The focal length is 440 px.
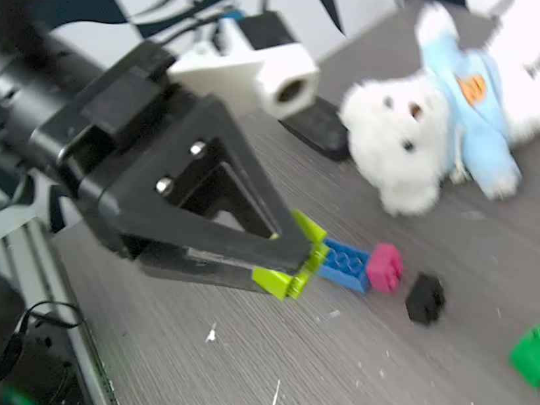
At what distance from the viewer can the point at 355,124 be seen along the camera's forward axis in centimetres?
49.0

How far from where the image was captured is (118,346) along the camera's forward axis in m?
0.526

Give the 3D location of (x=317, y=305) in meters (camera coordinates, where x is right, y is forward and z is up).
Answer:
(0.050, 0.446, -0.098)

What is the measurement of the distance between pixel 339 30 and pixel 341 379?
25.62 inches

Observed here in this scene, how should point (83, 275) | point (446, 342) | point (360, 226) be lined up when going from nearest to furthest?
point (446, 342)
point (360, 226)
point (83, 275)

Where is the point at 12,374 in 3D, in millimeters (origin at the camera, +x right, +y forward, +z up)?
(-209, 441, -140)

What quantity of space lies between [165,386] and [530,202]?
0.406 metres

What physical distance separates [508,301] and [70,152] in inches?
13.24

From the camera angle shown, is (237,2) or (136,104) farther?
(237,2)

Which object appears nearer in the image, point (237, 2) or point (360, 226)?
point (360, 226)

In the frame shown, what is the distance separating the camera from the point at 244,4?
2.496 feet

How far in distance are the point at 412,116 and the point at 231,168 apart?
0.878ft

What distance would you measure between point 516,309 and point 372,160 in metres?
0.208

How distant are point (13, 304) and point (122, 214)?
0.303 m

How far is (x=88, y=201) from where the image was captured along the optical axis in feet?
0.679

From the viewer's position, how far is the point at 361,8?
84.7 centimetres

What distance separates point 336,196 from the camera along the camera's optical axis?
1.796ft

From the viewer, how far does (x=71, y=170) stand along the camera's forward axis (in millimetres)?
205

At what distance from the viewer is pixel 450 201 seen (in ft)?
1.509

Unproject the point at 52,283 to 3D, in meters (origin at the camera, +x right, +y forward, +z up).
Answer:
(-0.260, 0.648, -0.099)

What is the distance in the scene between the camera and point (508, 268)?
37.3cm

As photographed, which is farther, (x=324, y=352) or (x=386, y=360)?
(x=324, y=352)

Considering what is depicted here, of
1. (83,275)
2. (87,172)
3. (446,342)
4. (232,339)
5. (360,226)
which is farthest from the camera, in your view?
(83,275)
